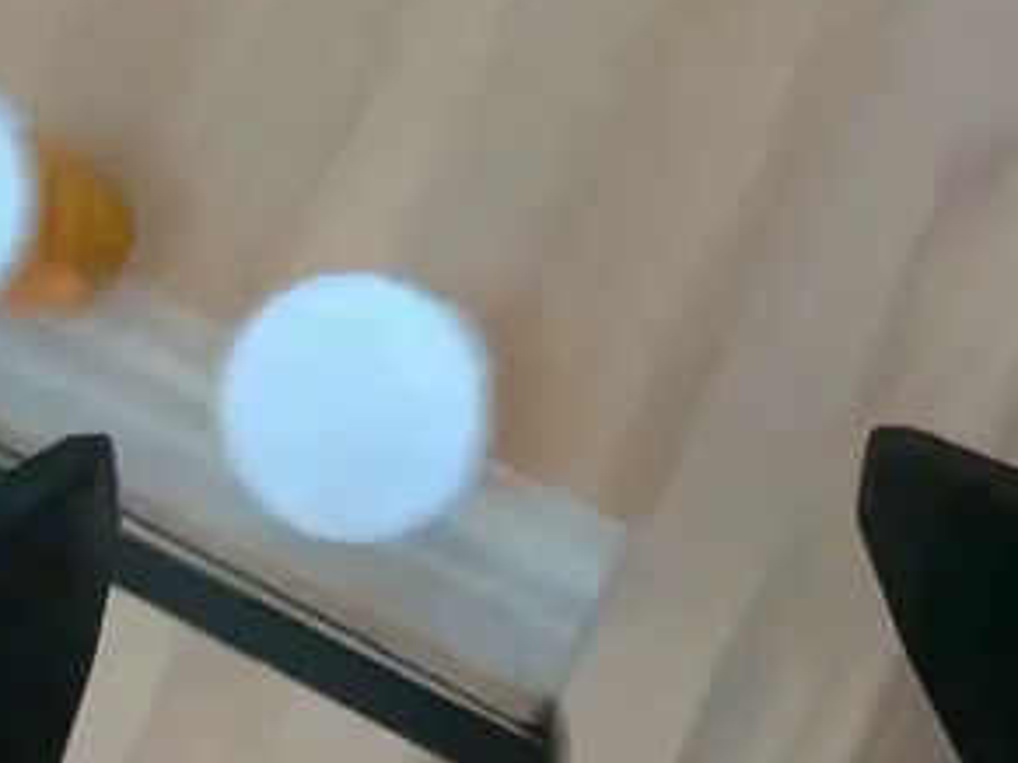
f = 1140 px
Please report the distance between the lens and the white cap near (355, 379). 188 millimeters
What width must the gripper clear to close on the white cap near (355, 379)? 45 millimeters
